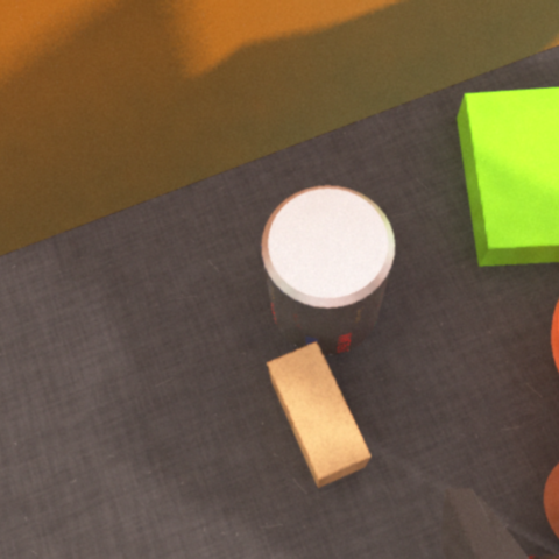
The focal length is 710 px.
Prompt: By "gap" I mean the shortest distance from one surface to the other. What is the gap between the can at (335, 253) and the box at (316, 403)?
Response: About 6 mm.

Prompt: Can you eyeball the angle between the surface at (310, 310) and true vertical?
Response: About 1°.

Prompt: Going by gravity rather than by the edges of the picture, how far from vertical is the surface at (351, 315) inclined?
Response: About 0°.

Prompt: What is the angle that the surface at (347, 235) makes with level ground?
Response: About 0°.

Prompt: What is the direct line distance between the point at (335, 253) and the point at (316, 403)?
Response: About 90 mm.

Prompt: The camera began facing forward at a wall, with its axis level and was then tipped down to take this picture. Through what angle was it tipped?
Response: About 69°.

